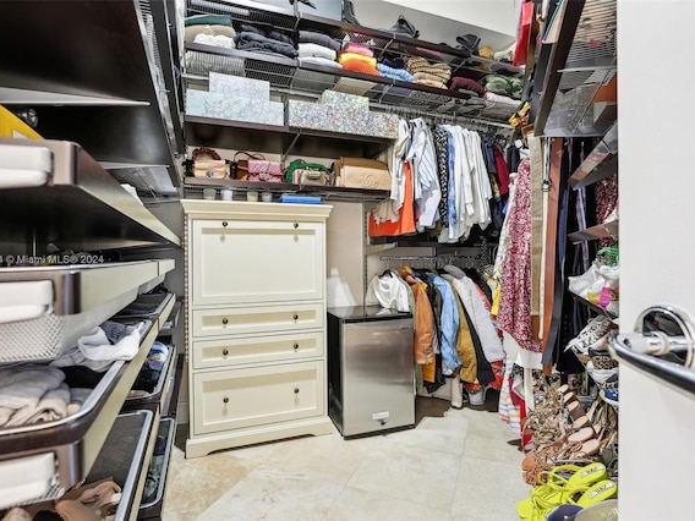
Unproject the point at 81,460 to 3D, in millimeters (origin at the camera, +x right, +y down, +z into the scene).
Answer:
(-264, 198, 349)

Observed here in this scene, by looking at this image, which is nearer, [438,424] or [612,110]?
[612,110]

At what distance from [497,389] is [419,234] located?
1.25 metres

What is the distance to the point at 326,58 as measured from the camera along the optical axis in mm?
2146

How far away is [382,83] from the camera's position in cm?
223

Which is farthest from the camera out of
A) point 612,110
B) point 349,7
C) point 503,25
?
point 503,25

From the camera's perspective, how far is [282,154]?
8.31 ft

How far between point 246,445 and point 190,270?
1.02m

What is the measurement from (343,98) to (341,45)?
0.40m

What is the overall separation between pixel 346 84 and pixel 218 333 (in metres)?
1.70

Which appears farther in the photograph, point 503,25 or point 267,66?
point 503,25

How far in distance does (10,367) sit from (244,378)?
62.9 inches

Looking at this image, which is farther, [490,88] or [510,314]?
[490,88]

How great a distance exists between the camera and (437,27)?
2.75 m

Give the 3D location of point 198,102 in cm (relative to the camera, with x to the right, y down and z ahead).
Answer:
(-81, -86, 192)

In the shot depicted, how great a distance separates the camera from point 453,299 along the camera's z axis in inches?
94.5

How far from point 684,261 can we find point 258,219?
1.90 m

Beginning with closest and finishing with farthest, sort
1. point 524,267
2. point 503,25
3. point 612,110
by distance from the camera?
1. point 612,110
2. point 524,267
3. point 503,25

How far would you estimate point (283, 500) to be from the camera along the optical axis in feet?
5.04

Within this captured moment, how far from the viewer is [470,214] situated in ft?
7.51

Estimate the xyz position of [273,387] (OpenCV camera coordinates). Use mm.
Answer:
(-429, 730, 2058)

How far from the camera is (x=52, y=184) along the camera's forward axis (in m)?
0.36

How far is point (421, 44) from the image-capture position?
232 cm
